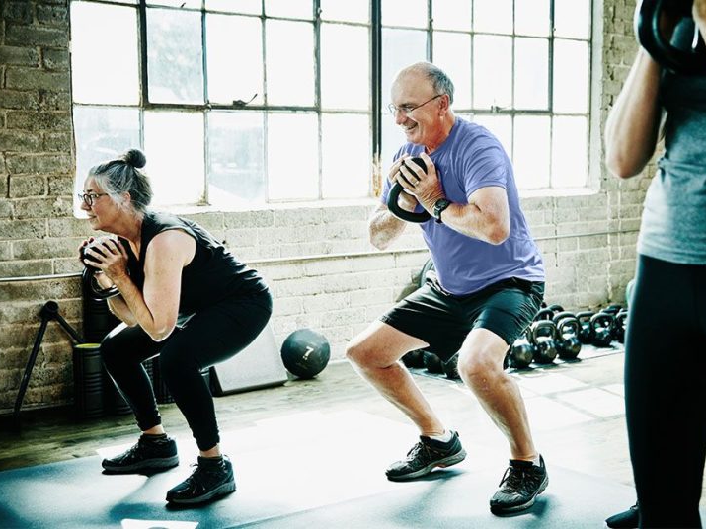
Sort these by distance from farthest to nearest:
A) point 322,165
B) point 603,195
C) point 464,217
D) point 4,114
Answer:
point 603,195
point 322,165
point 4,114
point 464,217

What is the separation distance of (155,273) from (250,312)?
399 mm

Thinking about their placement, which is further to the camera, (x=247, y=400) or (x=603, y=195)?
(x=603, y=195)

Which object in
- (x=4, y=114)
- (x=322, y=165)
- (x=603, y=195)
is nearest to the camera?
(x=4, y=114)

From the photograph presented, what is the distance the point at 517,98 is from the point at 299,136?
1.74m

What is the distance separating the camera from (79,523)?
3.11 m

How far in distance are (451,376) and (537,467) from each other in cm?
215

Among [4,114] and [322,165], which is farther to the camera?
[322,165]

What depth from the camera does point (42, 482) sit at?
3.59m

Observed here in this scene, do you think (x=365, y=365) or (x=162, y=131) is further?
(x=162, y=131)

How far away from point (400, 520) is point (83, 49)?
3.09 meters

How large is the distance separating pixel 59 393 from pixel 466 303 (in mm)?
2475

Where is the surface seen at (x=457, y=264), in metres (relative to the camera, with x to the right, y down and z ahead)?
(0.35, 0.00, 3.29)

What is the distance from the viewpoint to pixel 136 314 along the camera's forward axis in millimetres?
3193

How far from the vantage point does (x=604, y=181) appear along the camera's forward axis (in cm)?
696

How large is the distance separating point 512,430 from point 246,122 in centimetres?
299

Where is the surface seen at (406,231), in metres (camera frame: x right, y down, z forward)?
(0.33, -0.20, 6.01)

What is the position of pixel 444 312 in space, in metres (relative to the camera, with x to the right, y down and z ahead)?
(0.31, 0.16, 3.30)

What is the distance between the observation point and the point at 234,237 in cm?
538

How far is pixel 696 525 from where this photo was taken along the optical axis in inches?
61.6

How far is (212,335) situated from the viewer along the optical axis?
332 cm

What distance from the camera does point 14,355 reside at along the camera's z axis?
4.73 meters

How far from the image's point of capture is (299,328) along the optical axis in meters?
5.66
